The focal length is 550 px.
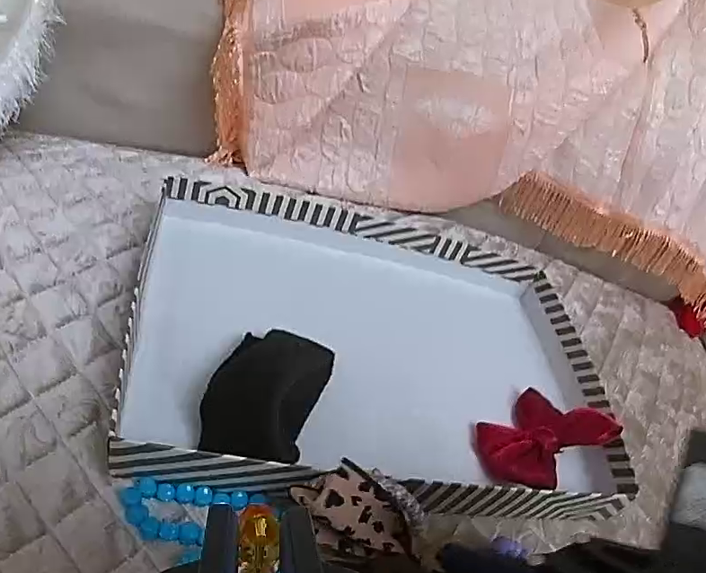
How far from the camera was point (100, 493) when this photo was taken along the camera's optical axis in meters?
0.229

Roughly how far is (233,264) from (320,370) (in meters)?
0.117

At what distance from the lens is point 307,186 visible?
51.8 cm

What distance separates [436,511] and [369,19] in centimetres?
38.7

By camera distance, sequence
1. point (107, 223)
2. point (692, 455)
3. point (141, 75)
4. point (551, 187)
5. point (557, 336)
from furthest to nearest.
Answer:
point (551, 187), point (141, 75), point (557, 336), point (107, 223), point (692, 455)

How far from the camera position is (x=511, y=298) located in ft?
1.621

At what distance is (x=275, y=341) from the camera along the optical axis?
0.300 meters

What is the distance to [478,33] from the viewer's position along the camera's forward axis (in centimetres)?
47.6

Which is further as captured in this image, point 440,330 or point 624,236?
point 624,236

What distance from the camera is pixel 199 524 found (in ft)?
0.780

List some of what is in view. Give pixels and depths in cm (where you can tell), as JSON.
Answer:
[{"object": "multicoloured bead necklace", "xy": [260, 556]}, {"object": "red bow", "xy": [541, 433], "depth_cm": 34.6}, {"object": "black pouch", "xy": [267, 392], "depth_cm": 25.2}, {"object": "striped tray", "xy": [498, 500], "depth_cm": 28.5}, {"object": "blue bead necklace", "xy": [172, 506]}]

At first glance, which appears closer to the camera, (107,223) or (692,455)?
(692,455)

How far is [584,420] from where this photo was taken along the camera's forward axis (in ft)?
1.167

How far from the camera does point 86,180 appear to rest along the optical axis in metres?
0.421

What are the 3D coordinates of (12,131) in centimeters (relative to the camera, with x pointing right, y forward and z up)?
(-33.1, 47.2, 17.4)

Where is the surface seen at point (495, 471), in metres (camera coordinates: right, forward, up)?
(0.092, 0.324, -0.111)

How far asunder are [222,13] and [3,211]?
0.850 feet

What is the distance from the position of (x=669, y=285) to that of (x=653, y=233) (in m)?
0.169
